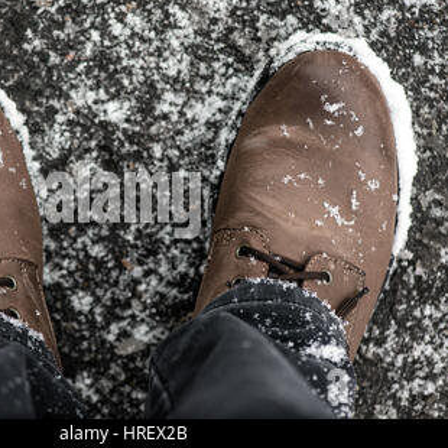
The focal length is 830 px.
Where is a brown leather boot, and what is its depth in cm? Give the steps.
Pixel: (311, 190)
Opposite edges: (328, 51), (351, 354)
Apparent span = sqrt((351 - 328)**2 + (354 - 51)**2) = 304 px
Actual span ~ 17.7 cm
Distance from the camera = focal length * actual span / apparent span = 830 * 17.7 / 304 = 48.3 cm
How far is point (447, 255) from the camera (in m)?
0.499
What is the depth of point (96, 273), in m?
0.496
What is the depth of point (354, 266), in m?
0.473
